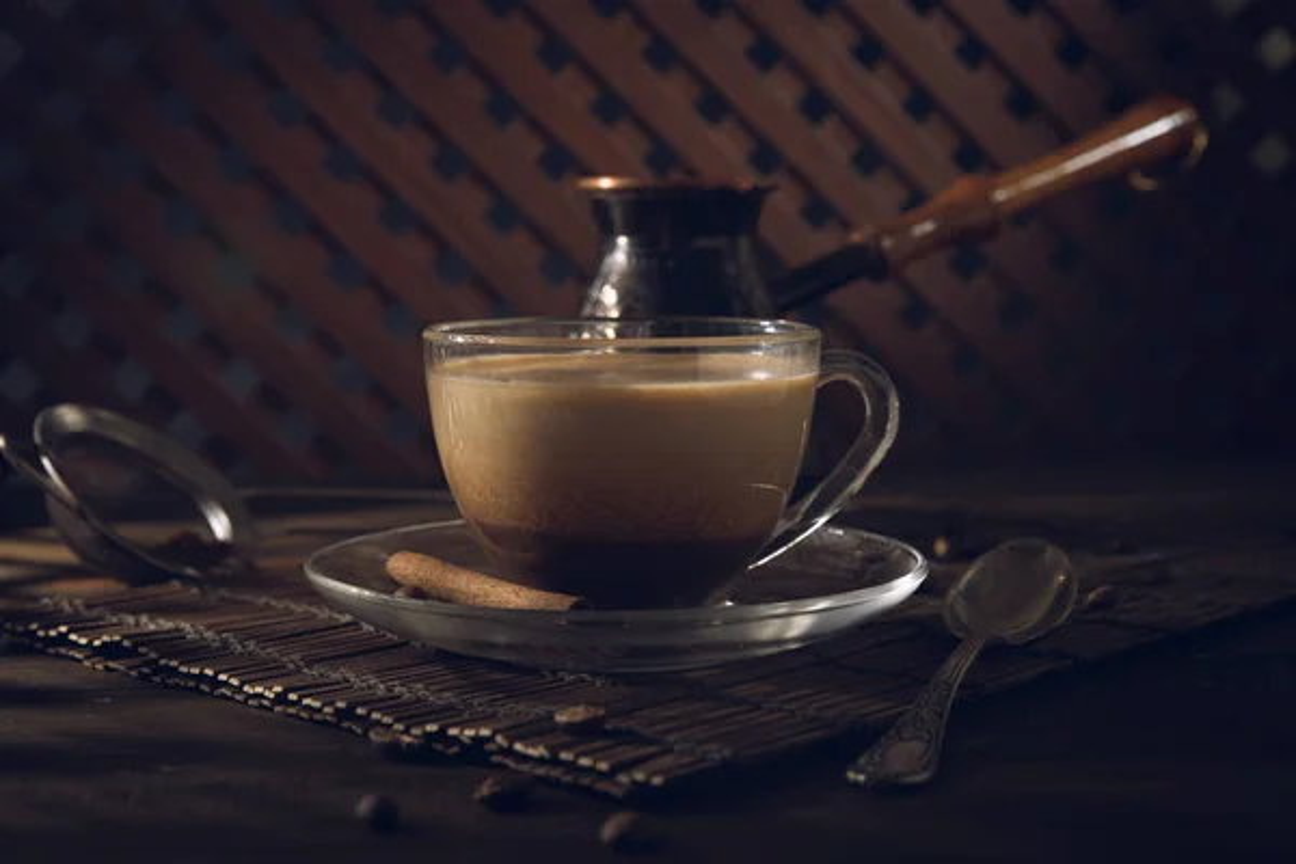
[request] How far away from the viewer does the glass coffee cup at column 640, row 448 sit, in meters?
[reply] About 0.66 m from the camera.
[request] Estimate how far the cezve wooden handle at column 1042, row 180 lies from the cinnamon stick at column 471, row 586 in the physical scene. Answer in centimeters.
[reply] It's about 28 cm.
